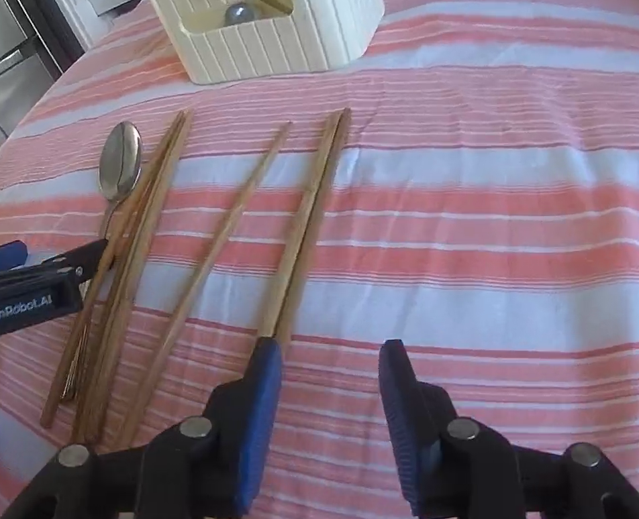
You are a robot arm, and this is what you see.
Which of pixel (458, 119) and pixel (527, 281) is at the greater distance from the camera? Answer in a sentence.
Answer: Seen from the camera, of pixel (458, 119) and pixel (527, 281) the further one is pixel (458, 119).
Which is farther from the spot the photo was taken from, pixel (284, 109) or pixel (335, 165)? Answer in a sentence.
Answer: Between pixel (284, 109) and pixel (335, 165), the one lying at greater depth is pixel (284, 109).
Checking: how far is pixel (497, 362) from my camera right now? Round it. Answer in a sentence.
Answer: The photo places pixel (497, 362) at a depth of 14 cm.
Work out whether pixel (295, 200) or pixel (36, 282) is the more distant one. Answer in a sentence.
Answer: Of pixel (295, 200) and pixel (36, 282), the one farther from the camera is pixel (295, 200).
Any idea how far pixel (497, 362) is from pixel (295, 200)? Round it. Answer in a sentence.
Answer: distance from pixel (497, 362) to pixel (295, 200) is roughly 12 cm
